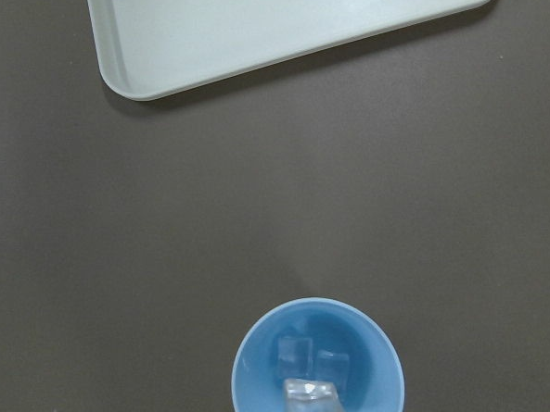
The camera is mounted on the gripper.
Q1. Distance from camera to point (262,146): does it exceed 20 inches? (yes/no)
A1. No.

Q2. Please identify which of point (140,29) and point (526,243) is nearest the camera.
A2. point (526,243)

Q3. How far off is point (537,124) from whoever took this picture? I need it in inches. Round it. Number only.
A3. 11

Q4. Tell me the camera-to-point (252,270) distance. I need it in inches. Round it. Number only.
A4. 11

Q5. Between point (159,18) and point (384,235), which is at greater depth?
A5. point (159,18)

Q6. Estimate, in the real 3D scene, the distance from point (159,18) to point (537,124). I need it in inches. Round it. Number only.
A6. 11

